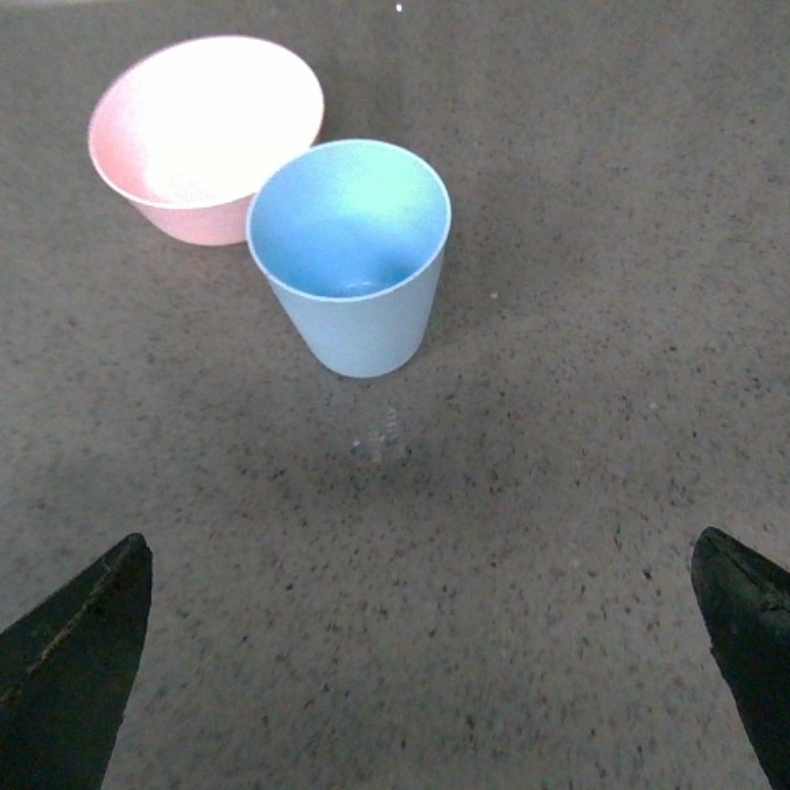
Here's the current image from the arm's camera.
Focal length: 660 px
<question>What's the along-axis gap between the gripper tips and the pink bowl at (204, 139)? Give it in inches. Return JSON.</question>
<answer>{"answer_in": 12.9}</answer>
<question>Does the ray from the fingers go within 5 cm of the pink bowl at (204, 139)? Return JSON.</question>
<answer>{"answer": false}</answer>
